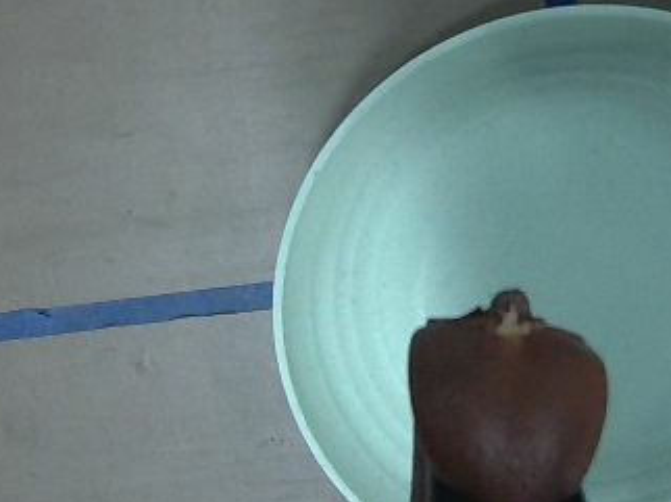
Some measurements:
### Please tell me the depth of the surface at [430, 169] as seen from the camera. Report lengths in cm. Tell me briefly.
Around 31 cm.

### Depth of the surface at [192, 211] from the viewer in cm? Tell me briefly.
Its depth is about 33 cm.

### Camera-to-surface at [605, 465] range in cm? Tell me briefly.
33 cm.

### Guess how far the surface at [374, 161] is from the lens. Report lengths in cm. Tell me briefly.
Approximately 30 cm.

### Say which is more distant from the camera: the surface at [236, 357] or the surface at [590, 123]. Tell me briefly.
That's the surface at [236, 357].

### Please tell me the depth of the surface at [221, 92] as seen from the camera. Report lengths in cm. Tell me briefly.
31 cm, roughly.

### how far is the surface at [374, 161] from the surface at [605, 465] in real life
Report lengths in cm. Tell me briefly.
Roughly 13 cm.

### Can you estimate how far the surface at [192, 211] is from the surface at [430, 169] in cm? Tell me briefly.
Just about 8 cm.

